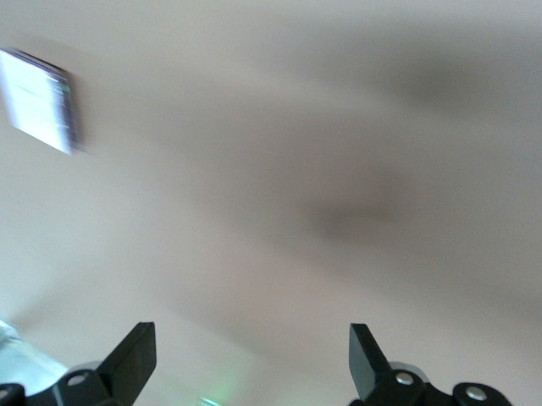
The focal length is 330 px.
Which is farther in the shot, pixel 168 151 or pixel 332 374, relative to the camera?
pixel 332 374

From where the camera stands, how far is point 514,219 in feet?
0.717

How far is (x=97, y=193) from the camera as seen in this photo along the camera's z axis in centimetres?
39.2

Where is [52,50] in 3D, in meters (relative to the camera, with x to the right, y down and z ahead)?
(-0.207, -0.146, 0.304)

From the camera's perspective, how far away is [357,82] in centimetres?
21.3

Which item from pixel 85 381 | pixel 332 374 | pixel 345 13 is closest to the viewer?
pixel 85 381

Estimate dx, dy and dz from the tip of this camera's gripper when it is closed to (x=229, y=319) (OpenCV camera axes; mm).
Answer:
(-46, 82, 256)

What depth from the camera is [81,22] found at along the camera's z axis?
0.275 m

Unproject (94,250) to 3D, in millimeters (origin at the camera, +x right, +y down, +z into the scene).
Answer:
(-256, 63, 466)

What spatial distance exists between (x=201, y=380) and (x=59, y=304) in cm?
31.4

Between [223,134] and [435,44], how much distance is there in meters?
0.166

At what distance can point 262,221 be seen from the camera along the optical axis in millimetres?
310

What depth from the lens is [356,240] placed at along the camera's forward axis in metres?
0.278

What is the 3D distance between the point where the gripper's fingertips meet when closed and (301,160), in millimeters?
141

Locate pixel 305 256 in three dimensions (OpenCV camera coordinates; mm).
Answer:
(30, 47, 311)

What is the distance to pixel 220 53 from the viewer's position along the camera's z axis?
240 mm

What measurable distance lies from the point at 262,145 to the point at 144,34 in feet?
0.418

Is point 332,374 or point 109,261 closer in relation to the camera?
point 332,374

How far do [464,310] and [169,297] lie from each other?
0.352 meters

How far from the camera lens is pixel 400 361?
334mm

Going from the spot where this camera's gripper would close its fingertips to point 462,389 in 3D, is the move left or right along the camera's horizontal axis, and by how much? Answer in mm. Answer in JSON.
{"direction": "right", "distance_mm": 67}

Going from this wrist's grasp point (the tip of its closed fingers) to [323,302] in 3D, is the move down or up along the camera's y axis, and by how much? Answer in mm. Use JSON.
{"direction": "down", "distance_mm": 36}

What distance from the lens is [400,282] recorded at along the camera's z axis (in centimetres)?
28.3

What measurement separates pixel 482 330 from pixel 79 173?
447mm

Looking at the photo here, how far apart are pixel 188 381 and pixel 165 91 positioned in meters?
0.503

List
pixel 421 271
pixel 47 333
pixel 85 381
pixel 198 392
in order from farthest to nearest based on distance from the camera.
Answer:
pixel 47 333
pixel 198 392
pixel 421 271
pixel 85 381

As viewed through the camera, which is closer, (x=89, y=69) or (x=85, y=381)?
(x=85, y=381)
